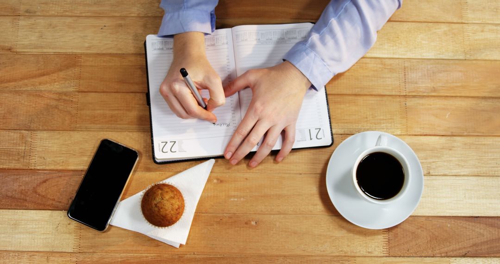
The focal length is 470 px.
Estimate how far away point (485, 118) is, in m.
0.783
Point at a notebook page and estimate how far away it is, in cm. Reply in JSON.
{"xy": [193, 129], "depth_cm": 75.0}
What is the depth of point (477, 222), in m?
0.758
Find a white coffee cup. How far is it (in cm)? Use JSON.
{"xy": [391, 152], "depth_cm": 69.0}
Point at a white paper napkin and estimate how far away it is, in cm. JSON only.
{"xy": [178, 229], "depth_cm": 73.4}
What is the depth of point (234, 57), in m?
0.772
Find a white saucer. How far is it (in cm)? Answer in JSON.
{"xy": [354, 199], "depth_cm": 72.9}
